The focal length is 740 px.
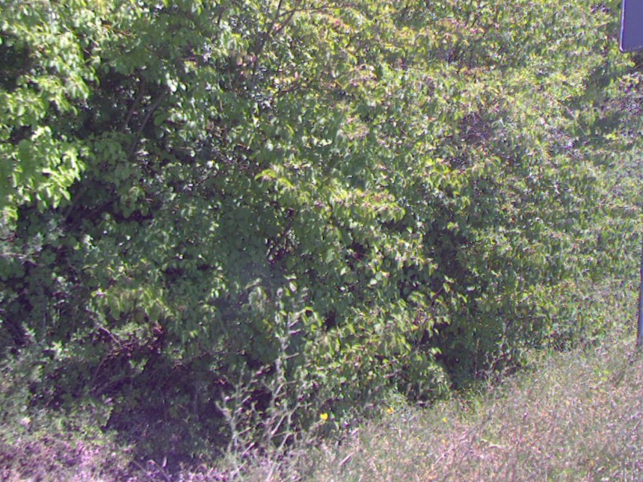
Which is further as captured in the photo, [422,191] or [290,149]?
[422,191]

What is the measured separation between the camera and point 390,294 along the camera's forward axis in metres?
7.68

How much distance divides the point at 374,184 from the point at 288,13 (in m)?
1.34

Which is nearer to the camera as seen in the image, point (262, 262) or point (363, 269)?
point (262, 262)

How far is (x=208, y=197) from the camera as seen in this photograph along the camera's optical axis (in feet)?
16.4

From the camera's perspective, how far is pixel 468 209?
20.7 feet

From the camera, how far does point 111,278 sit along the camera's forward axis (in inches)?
200

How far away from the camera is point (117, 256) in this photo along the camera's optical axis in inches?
193

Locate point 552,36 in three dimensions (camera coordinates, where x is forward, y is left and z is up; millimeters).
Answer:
(7190, -2168, 1876)

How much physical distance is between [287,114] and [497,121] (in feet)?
6.80

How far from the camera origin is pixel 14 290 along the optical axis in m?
5.38

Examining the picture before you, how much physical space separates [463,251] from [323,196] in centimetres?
189

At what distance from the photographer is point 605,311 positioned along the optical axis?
29.9 feet

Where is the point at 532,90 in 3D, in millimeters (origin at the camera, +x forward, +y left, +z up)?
(6815, -1874, 1310)

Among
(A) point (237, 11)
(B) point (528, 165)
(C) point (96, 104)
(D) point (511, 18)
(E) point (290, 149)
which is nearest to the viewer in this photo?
(E) point (290, 149)

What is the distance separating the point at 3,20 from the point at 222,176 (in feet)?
5.69

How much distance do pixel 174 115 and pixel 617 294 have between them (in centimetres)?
607

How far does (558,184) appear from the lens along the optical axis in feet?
20.5

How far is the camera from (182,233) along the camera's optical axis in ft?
15.9

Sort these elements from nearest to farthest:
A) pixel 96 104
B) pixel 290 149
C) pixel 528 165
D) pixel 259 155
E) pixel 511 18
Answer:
pixel 290 149 → pixel 259 155 → pixel 96 104 → pixel 528 165 → pixel 511 18

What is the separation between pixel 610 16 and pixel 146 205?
588 centimetres

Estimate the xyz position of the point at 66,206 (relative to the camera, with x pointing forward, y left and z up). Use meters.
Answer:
(5.45, 1.93, 0.25)

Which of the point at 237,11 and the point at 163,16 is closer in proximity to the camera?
the point at 163,16
